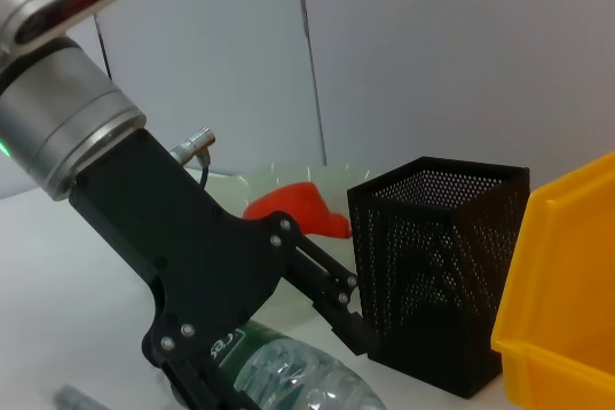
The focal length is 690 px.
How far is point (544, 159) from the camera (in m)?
0.537
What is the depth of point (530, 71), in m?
0.524
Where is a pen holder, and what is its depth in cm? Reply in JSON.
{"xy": [436, 265], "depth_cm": 35.7}
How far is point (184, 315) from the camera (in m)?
0.270
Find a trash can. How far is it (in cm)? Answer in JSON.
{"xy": [569, 298], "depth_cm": 32.4}
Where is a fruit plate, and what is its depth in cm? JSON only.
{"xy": [340, 175], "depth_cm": 62.0}
